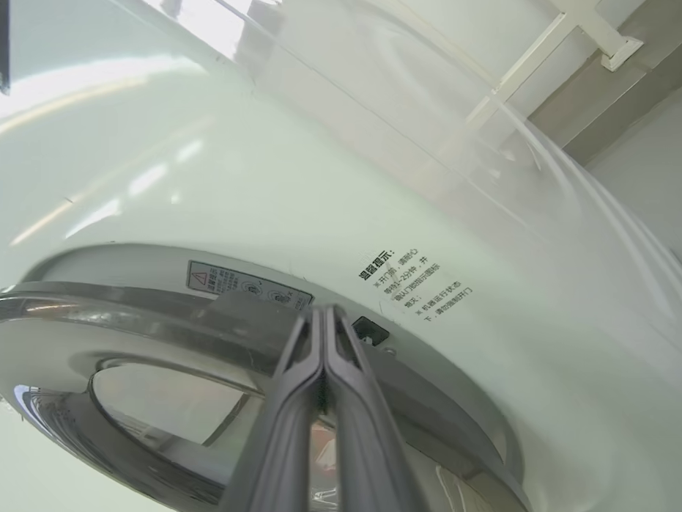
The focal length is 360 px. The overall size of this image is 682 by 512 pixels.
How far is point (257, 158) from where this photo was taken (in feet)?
0.43

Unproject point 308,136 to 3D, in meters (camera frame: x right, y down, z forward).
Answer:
(-0.012, -0.042, 0.126)

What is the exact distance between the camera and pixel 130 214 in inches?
6.26

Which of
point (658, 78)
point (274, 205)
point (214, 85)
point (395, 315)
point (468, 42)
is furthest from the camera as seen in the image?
point (468, 42)

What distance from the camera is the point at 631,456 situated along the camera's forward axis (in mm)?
213

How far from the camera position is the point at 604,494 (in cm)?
24.4

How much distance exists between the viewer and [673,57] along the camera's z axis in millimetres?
678

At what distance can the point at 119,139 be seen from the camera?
13.6 cm

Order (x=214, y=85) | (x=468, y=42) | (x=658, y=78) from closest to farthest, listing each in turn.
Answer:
(x=214, y=85)
(x=658, y=78)
(x=468, y=42)

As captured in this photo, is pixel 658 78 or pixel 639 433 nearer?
pixel 639 433

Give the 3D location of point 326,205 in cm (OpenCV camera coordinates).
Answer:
(-0.6, -2.0, 14.1)

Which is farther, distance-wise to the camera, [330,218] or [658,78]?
[658,78]

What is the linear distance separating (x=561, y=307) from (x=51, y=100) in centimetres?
22.5

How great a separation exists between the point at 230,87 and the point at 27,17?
0.254 feet

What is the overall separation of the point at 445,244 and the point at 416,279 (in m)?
0.02

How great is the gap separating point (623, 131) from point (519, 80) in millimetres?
234

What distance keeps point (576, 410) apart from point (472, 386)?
0.06 meters

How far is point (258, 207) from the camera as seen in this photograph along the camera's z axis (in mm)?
147

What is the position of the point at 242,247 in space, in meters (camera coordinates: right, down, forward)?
(-0.044, -0.004, 0.159)

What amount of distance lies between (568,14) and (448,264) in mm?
870

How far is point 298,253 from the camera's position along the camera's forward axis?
0.16m

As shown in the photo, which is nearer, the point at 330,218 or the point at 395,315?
the point at 330,218

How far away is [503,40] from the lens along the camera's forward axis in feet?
2.72
